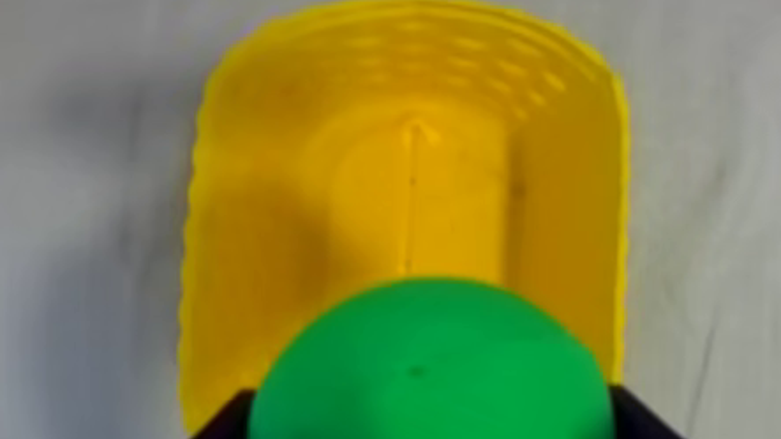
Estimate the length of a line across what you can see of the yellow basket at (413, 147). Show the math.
True size ≈ 19.5 cm
Edge pixels: (186, 226), (626, 173)
Size in the image = √((626 − 186)² + (226 − 173)²) = 443 px
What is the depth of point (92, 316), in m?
0.416
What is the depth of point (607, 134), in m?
0.295
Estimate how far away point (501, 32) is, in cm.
29.6
